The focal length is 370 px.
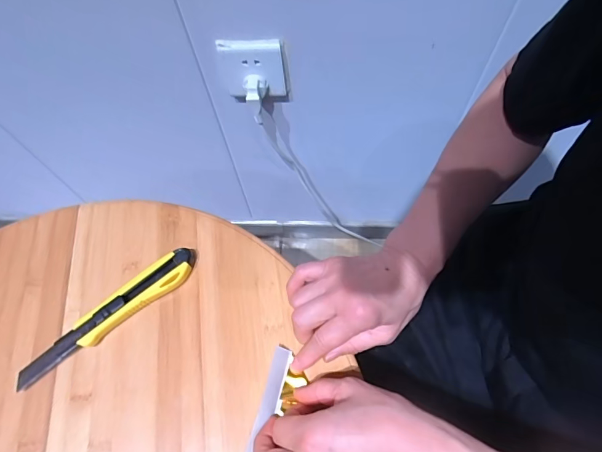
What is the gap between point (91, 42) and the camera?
1.804ft

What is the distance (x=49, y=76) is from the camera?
0.60 m

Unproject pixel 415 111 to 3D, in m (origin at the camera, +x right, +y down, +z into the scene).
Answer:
(0.184, -0.185, 0.595)

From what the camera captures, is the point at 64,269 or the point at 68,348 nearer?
the point at 68,348

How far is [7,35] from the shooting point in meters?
0.54

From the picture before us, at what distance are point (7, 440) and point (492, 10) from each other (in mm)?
681

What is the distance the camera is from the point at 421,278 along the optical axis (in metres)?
0.34

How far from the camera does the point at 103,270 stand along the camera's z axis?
410 millimetres

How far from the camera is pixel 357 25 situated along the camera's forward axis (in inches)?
18.86

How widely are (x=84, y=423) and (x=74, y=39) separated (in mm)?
521

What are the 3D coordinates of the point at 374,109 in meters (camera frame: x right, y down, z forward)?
(0.120, -0.191, 0.604)

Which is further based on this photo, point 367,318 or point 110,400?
point 110,400

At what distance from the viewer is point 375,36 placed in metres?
0.48

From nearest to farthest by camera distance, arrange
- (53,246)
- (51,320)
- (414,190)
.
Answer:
(51,320)
(53,246)
(414,190)

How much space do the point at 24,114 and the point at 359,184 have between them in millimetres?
625

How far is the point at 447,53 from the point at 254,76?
0.27m

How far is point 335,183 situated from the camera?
766mm

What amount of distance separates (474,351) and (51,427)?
1.395ft

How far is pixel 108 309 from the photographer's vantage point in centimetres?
37.3

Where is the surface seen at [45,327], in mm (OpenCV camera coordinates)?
(-262, 104, 380)

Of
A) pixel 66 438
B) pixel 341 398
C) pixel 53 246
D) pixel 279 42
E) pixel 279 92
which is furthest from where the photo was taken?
pixel 279 92

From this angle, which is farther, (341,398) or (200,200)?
(200,200)

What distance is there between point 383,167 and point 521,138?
1.232ft
